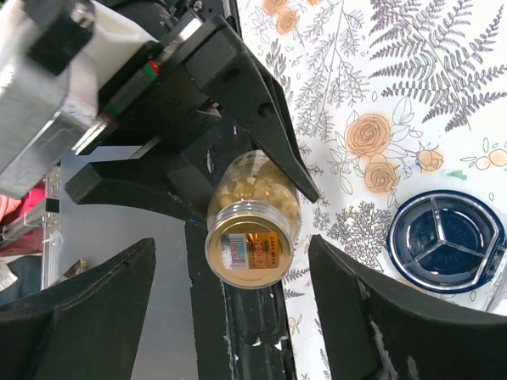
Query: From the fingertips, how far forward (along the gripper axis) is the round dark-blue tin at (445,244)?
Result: about 2.0 in
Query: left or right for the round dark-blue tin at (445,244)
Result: right
